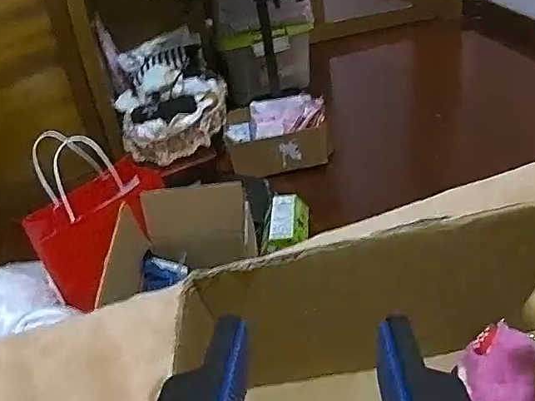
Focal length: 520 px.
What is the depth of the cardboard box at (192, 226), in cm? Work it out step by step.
True size ≈ 22.0 cm
Edges: (107, 255), (249, 208)
Size in the image = √((249 - 107)² + (255 - 208)²) = 150 px
Depth = focal length × true size / size in the image = 520 × 22.0 / 150 = 76.3 cm
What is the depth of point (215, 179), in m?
1.183
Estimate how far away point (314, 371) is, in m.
0.289
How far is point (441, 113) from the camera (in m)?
1.493
